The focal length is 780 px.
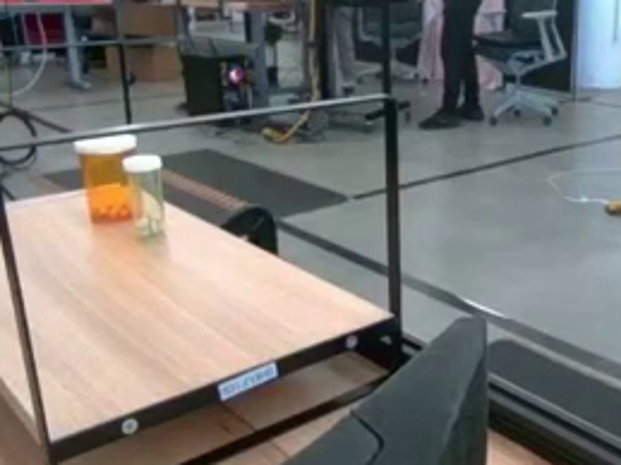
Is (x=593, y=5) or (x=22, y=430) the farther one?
(x=593, y=5)

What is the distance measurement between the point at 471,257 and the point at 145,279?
2.57 metres

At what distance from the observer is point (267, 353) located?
44.8 centimetres

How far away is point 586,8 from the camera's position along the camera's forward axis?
5015 millimetres

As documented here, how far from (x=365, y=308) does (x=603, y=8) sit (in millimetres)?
5137

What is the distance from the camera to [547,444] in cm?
40.3

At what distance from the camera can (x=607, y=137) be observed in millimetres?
4577

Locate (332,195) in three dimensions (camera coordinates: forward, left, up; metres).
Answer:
(3.637, -0.114, 0.170)

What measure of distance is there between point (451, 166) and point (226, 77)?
130.4 cm

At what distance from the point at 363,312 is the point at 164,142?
173.34 inches

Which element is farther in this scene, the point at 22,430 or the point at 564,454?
the point at 22,430

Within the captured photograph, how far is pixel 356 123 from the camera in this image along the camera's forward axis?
5074 mm

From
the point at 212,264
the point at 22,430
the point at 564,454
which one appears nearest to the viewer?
the point at 564,454

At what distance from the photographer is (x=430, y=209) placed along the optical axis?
11.829ft

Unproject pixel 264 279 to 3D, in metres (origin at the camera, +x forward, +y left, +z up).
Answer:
(0.549, 0.027, -0.031)

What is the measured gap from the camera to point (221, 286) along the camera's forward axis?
1.772 feet

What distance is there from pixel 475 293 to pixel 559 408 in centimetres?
231.9

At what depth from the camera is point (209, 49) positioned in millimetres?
4404

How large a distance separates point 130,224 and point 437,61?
4.49 m

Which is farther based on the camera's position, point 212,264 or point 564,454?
point 212,264

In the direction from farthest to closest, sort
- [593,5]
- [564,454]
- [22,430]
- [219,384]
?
[593,5] → [22,430] → [219,384] → [564,454]

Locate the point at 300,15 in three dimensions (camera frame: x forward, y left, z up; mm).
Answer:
(4432, 35, 1204)

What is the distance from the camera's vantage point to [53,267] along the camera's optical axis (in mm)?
592
